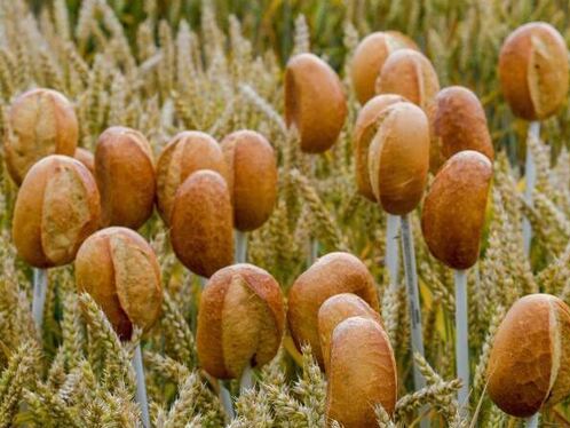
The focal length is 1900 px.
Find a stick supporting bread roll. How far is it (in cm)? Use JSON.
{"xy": [412, 296], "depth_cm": 181.4}
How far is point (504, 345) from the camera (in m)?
1.53
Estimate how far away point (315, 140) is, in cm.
206.3
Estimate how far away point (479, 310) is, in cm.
187.4
